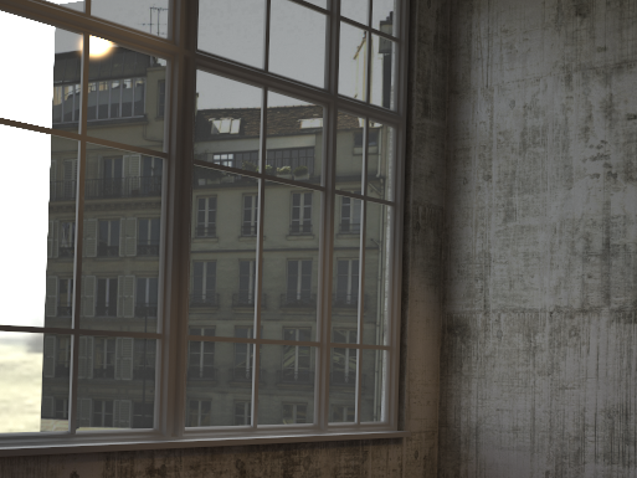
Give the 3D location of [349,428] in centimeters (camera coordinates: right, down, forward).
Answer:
(21, 130, 745)

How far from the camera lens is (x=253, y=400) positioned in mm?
6816

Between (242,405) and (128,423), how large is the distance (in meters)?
0.89

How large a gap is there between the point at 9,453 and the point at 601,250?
13.5ft

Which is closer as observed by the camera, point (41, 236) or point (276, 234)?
point (41, 236)

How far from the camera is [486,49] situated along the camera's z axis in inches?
324

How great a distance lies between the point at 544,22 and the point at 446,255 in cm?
180

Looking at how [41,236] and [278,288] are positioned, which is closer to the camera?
[41,236]

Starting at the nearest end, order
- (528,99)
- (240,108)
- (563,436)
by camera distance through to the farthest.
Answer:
(240,108), (563,436), (528,99)

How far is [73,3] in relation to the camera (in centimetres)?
601

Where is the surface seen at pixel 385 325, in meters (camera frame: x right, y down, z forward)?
(0.48, 0.62, 7.84)

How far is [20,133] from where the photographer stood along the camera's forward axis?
5713 millimetres

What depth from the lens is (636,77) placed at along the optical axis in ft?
24.2

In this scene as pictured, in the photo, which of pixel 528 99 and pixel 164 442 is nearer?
pixel 164 442

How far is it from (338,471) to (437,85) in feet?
9.83

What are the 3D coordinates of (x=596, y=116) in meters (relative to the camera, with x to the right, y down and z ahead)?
(1.89, -0.83, 7.55)

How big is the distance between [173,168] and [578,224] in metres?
2.86

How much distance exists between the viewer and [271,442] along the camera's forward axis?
6702mm

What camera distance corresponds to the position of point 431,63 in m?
8.29

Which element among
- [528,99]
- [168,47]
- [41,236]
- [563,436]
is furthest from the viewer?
[528,99]

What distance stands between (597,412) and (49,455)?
3.66 m

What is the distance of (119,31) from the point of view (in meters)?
6.18

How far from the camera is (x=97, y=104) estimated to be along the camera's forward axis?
6.08m
